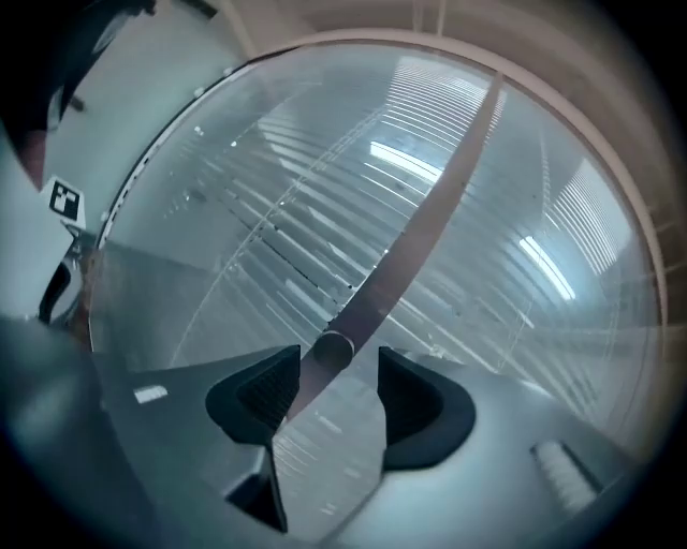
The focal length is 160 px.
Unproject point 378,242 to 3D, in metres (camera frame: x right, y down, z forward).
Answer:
(0.039, -0.029, 0.171)

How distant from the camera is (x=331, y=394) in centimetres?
14.5

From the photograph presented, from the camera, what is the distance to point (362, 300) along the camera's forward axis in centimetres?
13.0

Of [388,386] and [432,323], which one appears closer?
[388,386]

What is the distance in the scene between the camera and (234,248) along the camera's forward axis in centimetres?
19.5

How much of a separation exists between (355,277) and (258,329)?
4.99 inches

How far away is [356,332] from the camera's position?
127 millimetres

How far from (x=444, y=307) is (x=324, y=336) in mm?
122

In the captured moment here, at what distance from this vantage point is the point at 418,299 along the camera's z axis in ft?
0.499

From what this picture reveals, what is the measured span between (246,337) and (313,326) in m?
0.087

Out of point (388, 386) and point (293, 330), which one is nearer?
point (388, 386)

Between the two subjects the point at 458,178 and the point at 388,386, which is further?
the point at 458,178

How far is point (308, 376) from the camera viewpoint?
0.114 m

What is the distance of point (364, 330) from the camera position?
0.126 metres

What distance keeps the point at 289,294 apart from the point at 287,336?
0.046 m

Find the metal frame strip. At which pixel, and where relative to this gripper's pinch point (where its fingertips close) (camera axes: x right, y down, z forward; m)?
(429,216), offset (0.085, -0.101, 0.025)

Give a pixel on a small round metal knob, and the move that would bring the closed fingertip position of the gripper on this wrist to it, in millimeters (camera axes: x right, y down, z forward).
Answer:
[334, 349], offset (1, 7, 9)

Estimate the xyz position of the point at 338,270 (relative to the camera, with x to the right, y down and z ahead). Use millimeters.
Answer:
(-4, 1, 170)

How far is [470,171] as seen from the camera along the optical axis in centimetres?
13.4
